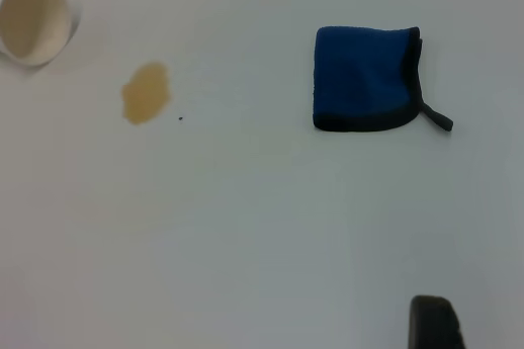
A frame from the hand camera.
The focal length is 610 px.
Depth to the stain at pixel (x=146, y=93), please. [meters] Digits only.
0.617
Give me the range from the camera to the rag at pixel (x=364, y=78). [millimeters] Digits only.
600
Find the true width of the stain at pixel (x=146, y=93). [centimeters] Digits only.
4.8
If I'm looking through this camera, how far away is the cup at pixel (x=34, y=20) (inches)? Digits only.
25.2
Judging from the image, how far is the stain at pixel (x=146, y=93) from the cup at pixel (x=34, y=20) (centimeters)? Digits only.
14.5
